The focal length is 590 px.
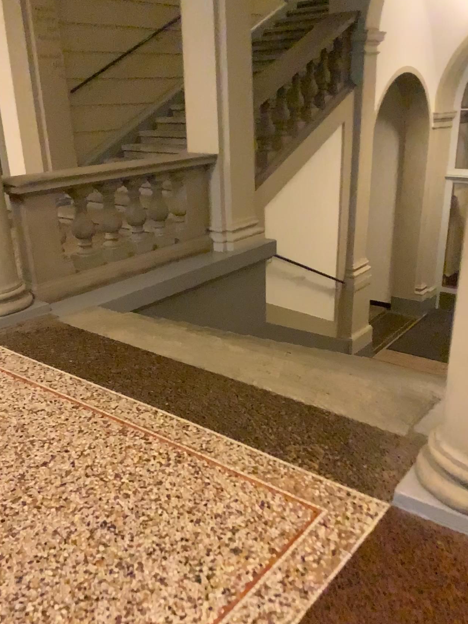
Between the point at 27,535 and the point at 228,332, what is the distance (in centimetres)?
248

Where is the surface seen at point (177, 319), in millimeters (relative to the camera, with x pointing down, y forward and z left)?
(53, 4526, 432)

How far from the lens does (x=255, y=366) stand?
10.6 feet

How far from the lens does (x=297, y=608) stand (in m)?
1.69

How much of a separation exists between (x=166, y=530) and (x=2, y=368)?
1.69 m

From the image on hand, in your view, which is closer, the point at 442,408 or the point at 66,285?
the point at 442,408

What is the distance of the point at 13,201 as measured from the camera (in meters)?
3.97

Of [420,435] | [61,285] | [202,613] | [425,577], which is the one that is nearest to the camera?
[202,613]

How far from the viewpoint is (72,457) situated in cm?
244

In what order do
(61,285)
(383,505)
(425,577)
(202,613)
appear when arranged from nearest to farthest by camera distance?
1. (202,613)
2. (425,577)
3. (383,505)
4. (61,285)

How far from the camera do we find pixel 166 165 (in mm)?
4818

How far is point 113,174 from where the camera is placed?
4487 millimetres

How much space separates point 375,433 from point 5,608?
1578 mm

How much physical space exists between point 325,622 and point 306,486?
2.01ft

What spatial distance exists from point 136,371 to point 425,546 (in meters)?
1.78

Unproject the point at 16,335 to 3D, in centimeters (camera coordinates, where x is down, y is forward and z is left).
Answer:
(15, 370, 137)

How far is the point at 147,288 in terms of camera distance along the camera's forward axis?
15.4 ft

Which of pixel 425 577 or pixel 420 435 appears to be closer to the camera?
pixel 425 577

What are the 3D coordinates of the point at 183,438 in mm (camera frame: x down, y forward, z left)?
(550, 2552, 220)

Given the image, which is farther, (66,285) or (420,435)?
(66,285)

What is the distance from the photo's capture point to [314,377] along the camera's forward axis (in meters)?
3.08

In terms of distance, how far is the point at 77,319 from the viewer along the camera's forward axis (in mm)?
3962

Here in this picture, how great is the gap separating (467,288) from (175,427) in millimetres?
1385
